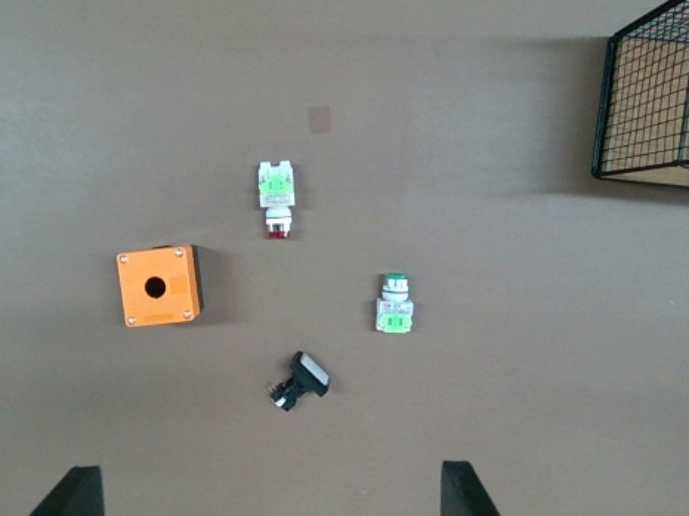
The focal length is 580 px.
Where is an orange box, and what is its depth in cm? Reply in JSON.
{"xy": [161, 292], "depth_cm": 59.4}
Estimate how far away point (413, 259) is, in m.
0.65
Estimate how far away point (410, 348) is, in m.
0.66
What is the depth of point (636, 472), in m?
0.67
